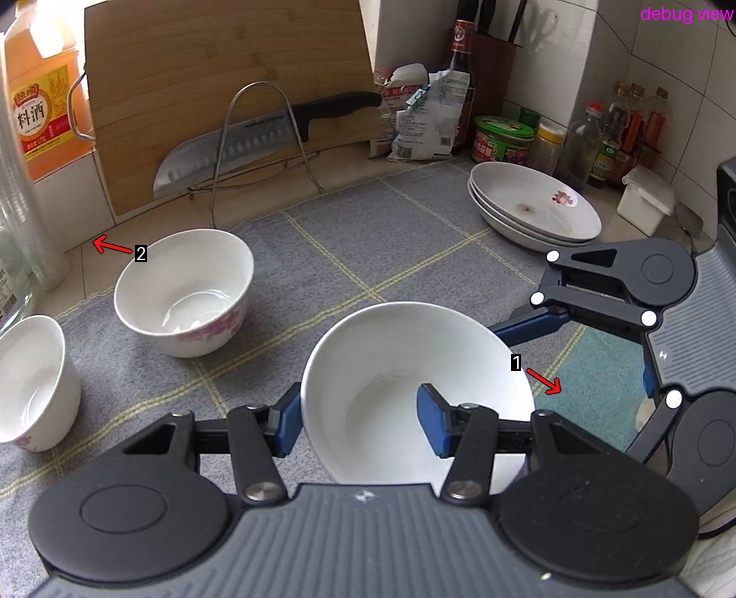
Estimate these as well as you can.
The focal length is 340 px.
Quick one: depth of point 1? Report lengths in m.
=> 0.241 m.
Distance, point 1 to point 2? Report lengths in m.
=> 0.522 m.
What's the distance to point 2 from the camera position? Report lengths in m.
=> 0.326 m.
